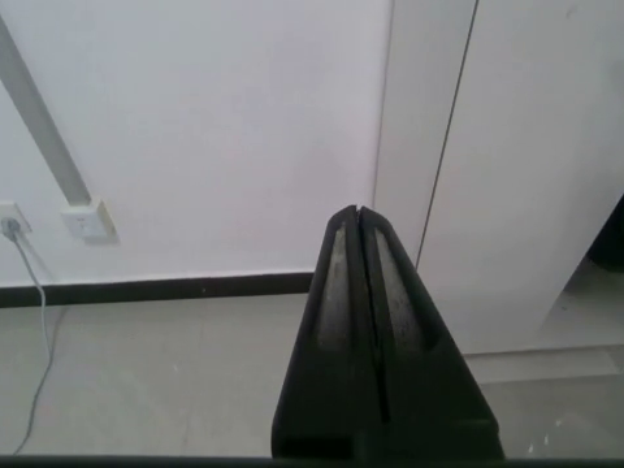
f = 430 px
(1) Which is nearer to the camera, would you say: the spot at [169, 297] or the spot at [473, 343]?
Solution: For the spot at [169, 297] versus the spot at [473, 343], closer to the camera is the spot at [473, 343].
(2) Please give distance of the spot at [406, 172] from the spot at [469, 95].
Solution: distance from the spot at [406, 172] to the spot at [469, 95] is roughly 19.4 centimetres
(3) The spot at [406, 172]: more than 30 centimetres from the lens or not? Write 1 for yes and 0 for no.
Solution: 1
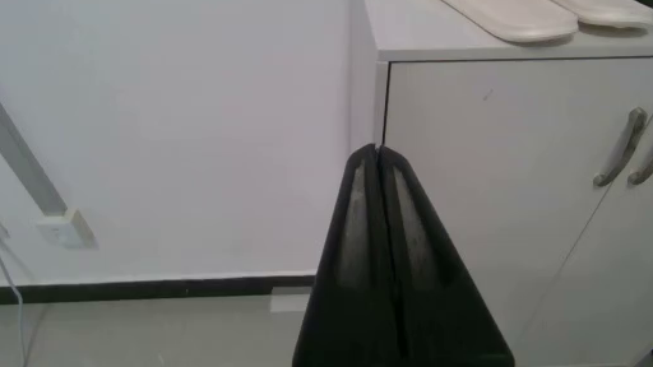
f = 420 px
(4) Please give distance of the spot at [228, 359] from the spot at [239, 278].
Solution: distance from the spot at [228, 359] to the spot at [239, 278] is roughly 18.7 centimetres
(5) The spot at [130, 258]: more than 60 centimetres from the lens or not? Write 1 for yes and 0 for no.
Solution: 1
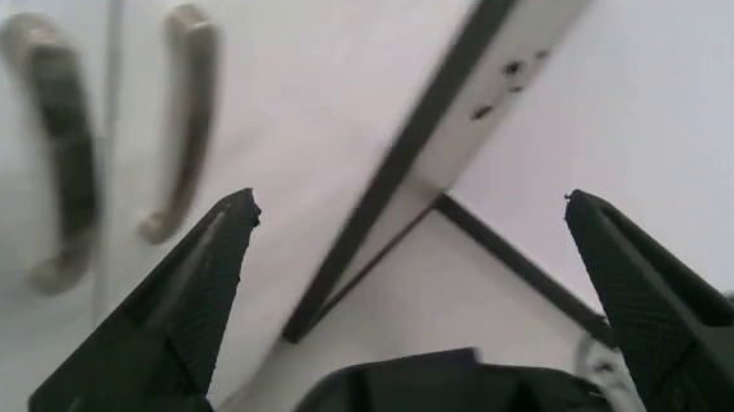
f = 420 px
(6) Please give distance of the spot at [63, 200] from the spot at [149, 169].
Solution: distance from the spot at [63, 200] to the spot at [149, 169] is roughly 4.4 centimetres
(7) The spot at [73, 257]: more than 8.1 centimetres from the lens or not? Write 1 for yes and 0 for no.
Solution: 1
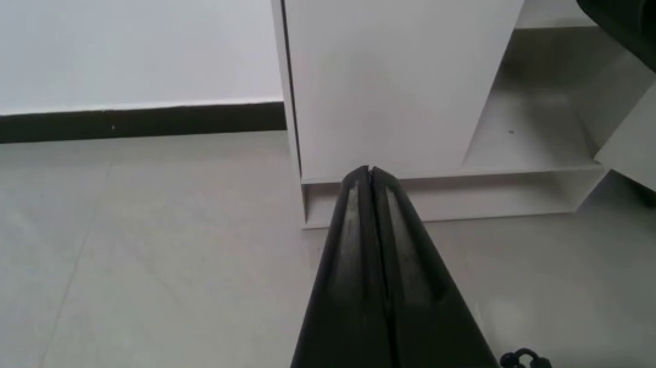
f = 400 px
(8) Please give distance of the spot at [204, 169] from the spot at [463, 33].
Solution: distance from the spot at [204, 169] to the spot at [463, 33] is roughly 58.3 centimetres
(9) The spot at [204, 169]: more than 200 centimetres from the lens or not? Write 1 for yes and 0 for no.
Solution: 0
